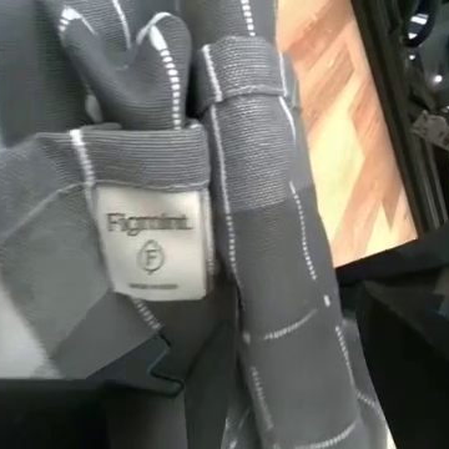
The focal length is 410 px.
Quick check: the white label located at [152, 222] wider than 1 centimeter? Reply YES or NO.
YES

